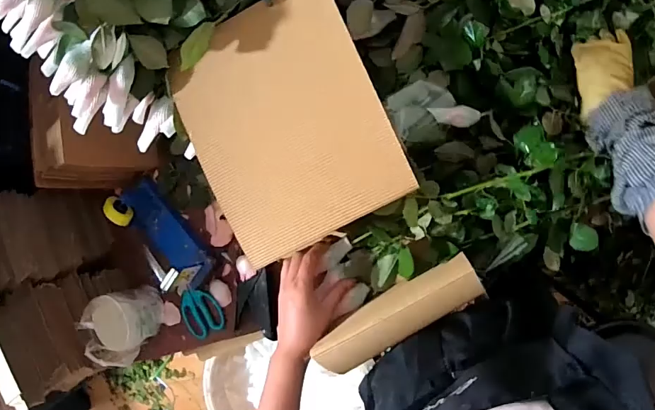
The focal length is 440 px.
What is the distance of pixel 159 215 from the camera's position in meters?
0.72

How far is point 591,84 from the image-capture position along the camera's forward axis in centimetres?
47.9

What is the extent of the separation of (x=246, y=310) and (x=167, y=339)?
0.624ft

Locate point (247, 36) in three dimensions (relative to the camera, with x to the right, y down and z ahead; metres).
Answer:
(-0.100, -0.188, 0.468)

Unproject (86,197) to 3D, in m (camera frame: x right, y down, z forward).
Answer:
(-0.459, -0.015, 0.726)

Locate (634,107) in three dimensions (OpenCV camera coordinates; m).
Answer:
(0.345, -0.117, 0.400)

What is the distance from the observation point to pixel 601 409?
17.8 centimetres

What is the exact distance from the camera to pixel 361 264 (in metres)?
0.56

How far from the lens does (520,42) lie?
1.795 ft

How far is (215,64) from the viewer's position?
479 mm

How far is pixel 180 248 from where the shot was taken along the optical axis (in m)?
0.69

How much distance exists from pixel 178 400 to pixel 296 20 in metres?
1.75

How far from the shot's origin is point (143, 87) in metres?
0.47

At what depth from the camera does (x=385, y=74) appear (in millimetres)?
535
